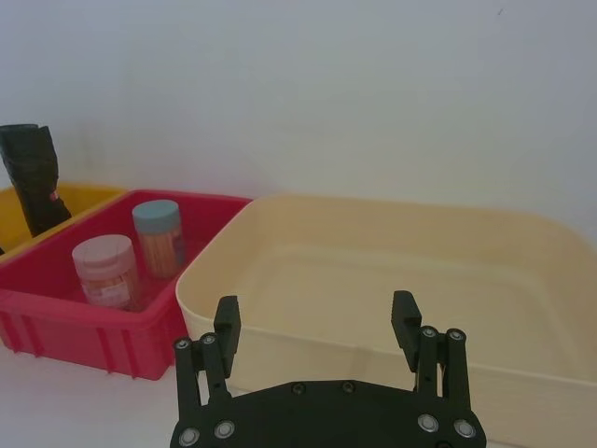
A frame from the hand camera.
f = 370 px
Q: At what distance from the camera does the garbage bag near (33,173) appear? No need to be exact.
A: It's 43 cm away.
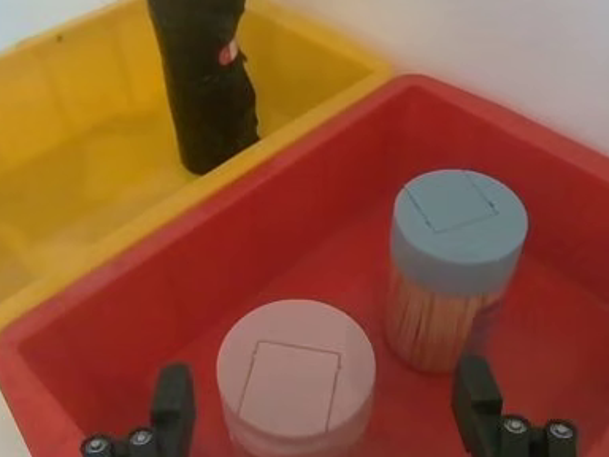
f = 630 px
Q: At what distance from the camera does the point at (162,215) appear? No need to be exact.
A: It's 26 cm away.
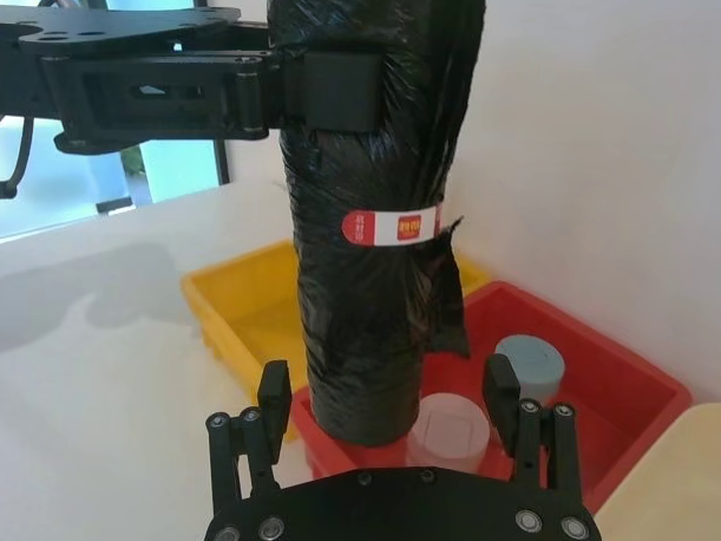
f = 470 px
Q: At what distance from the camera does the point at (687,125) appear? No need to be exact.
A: It's 30 cm away.
